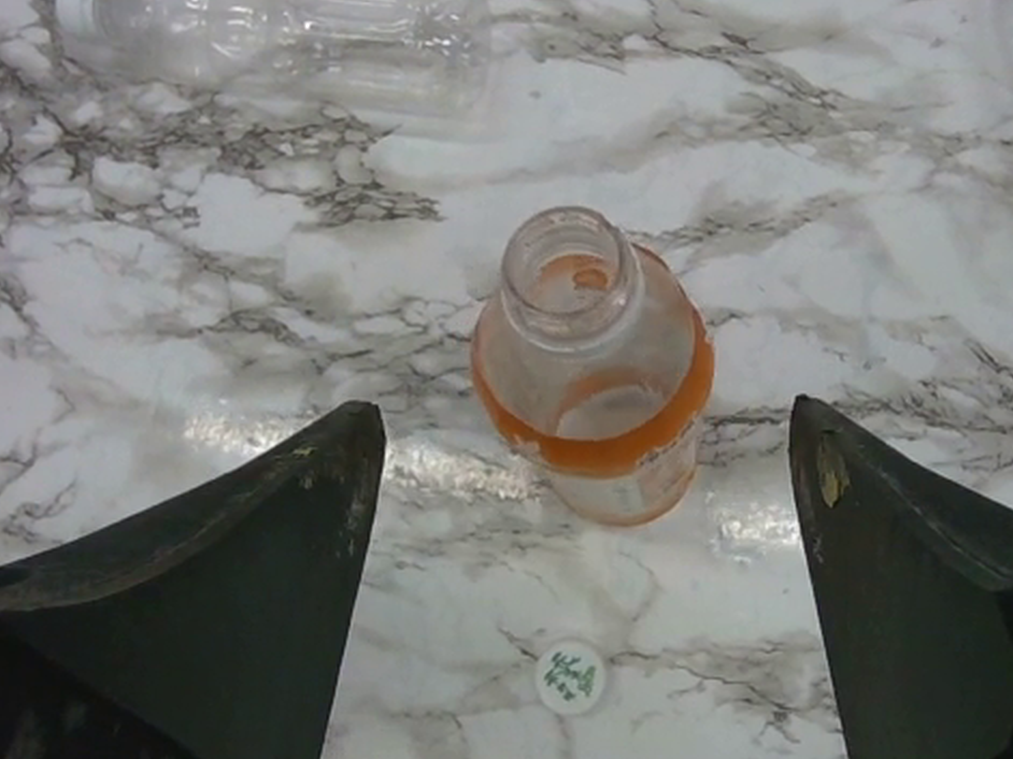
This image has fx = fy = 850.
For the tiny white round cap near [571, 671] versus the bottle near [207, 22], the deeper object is the bottle.
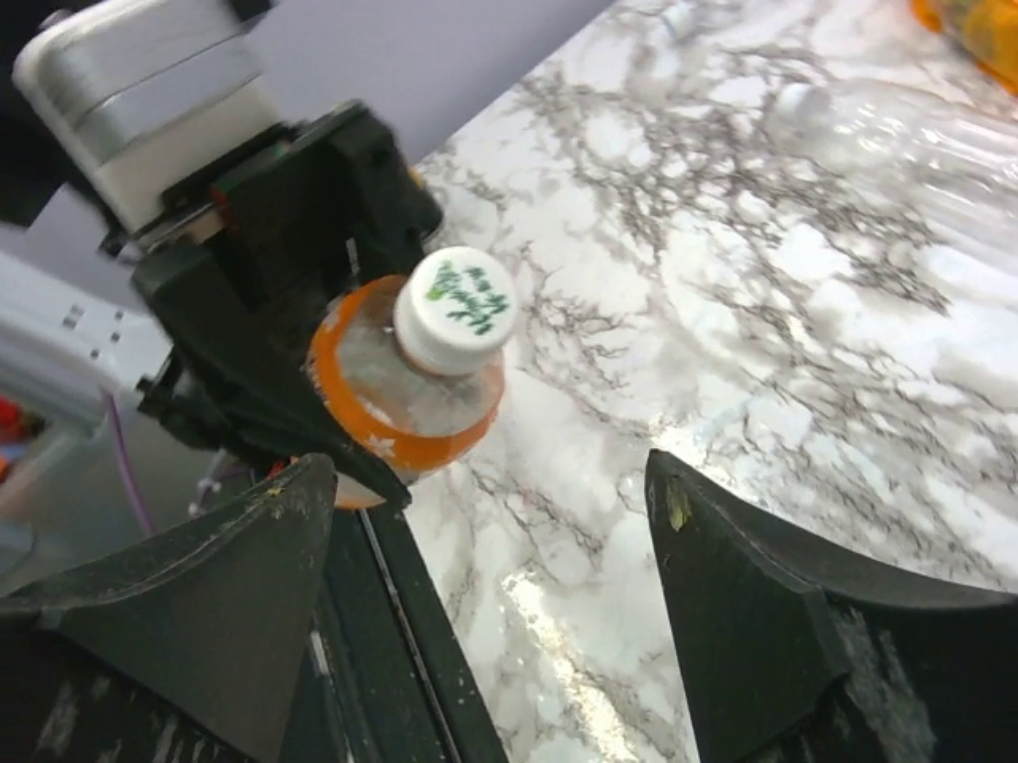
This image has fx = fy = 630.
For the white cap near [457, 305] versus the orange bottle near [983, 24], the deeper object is the orange bottle.
